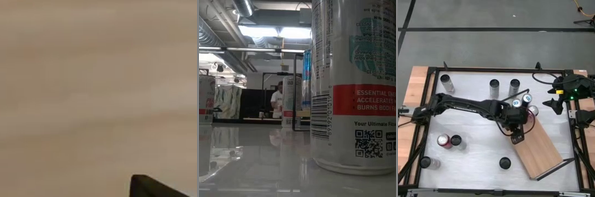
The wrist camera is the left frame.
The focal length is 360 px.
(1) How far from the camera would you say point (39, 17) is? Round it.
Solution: About 25 centimetres
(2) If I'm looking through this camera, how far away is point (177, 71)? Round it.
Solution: About 29 centimetres
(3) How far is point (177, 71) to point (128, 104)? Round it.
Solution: About 5 centimetres
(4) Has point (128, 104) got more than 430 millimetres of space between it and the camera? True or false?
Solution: False
